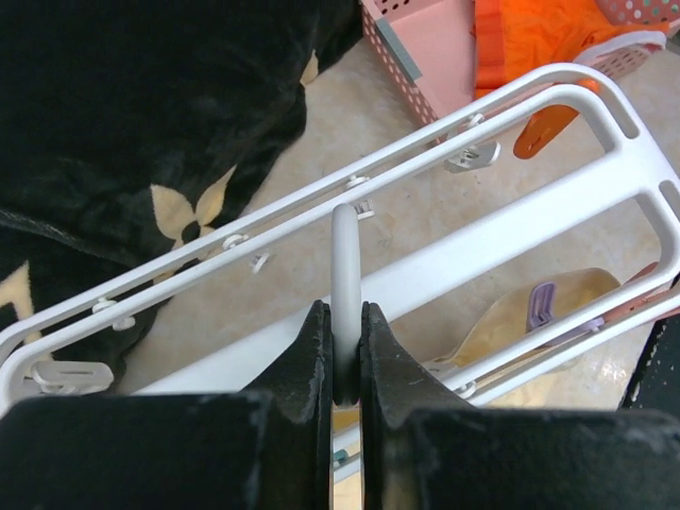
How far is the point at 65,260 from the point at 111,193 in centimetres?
5.5

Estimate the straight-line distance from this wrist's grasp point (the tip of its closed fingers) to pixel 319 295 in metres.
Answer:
0.31

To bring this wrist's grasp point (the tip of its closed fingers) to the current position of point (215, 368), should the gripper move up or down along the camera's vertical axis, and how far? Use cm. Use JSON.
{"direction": "down", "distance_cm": 3.3}

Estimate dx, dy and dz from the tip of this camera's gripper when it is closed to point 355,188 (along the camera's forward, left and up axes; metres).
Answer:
(0.070, -0.004, 0.051)

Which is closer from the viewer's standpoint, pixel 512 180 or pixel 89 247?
pixel 89 247

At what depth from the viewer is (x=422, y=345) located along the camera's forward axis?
44.1 centimetres

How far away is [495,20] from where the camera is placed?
1.686ft

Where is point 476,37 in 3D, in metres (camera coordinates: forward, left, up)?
(0.518, -0.156, 0.248)

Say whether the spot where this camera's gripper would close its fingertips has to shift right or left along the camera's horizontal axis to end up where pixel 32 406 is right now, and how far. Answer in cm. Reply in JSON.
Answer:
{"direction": "left", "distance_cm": 2.6}

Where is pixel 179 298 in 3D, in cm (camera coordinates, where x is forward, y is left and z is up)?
(46.6, 16.2, -4.3)

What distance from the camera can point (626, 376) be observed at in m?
0.42

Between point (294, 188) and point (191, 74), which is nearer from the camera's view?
point (191, 74)

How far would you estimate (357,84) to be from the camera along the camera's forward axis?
0.53 metres

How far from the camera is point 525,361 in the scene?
212mm

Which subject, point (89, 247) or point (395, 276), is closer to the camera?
point (395, 276)

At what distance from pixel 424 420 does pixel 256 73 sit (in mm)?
415

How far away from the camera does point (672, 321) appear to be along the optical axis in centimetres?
43.4

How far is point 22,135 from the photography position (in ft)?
0.99

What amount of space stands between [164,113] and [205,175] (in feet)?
0.22

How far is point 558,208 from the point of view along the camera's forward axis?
220 millimetres

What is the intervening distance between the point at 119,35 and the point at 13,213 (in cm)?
14.4

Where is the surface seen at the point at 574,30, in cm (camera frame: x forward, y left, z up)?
(51.5, -26.8, 25.7)

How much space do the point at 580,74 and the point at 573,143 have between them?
0.30 meters

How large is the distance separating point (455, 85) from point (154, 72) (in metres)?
0.33

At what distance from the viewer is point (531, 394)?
41.9 centimetres

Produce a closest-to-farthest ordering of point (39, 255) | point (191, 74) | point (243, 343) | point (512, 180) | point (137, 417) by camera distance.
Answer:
point (137, 417) → point (243, 343) → point (39, 255) → point (191, 74) → point (512, 180)

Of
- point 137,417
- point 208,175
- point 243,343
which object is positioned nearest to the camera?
point 137,417
